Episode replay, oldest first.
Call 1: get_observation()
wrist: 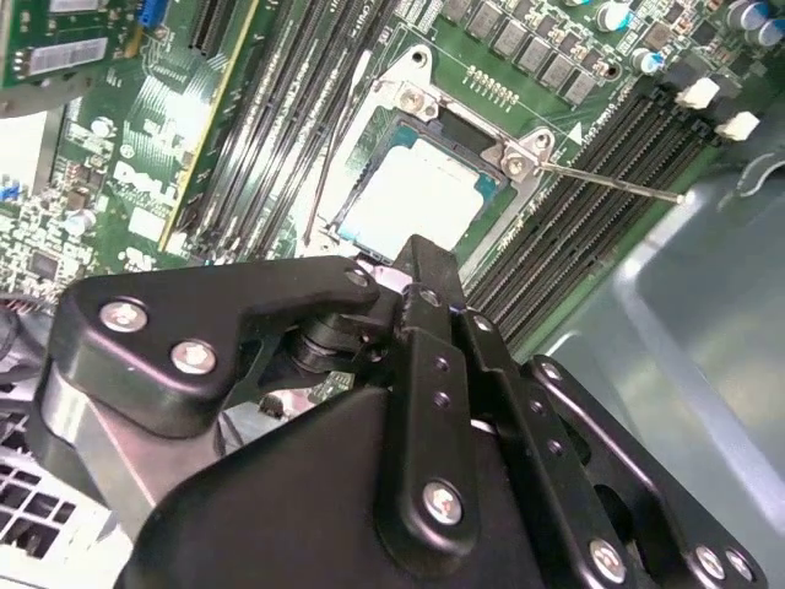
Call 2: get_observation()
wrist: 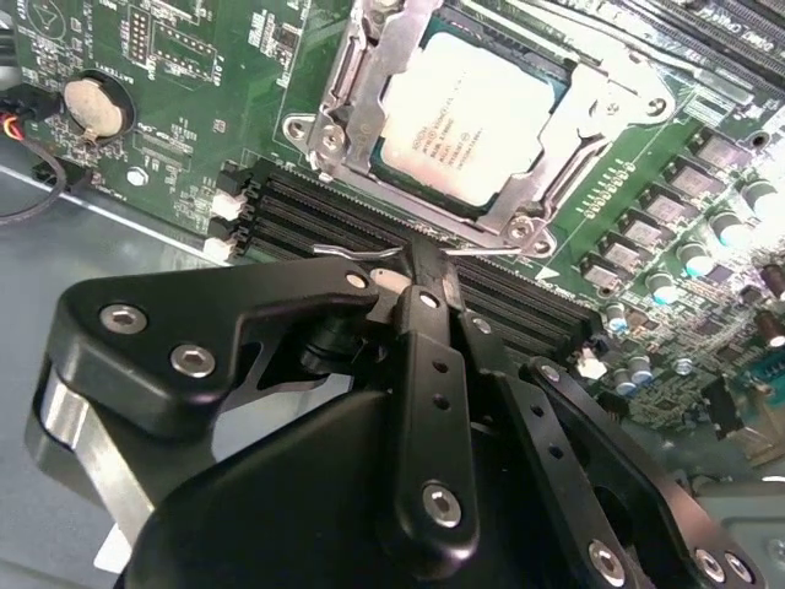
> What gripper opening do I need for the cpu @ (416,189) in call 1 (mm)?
43
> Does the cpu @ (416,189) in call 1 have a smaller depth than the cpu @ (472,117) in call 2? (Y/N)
N
